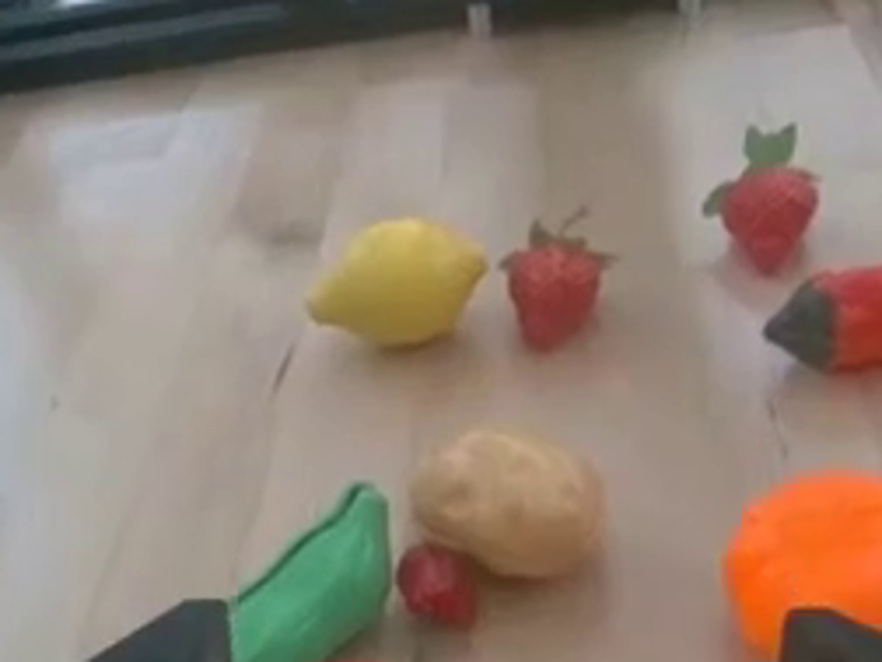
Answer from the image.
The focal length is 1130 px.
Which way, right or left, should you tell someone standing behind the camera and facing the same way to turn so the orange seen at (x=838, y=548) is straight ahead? Right
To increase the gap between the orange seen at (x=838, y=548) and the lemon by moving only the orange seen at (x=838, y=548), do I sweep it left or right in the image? Right
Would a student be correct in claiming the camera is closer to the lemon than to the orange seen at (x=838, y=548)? No
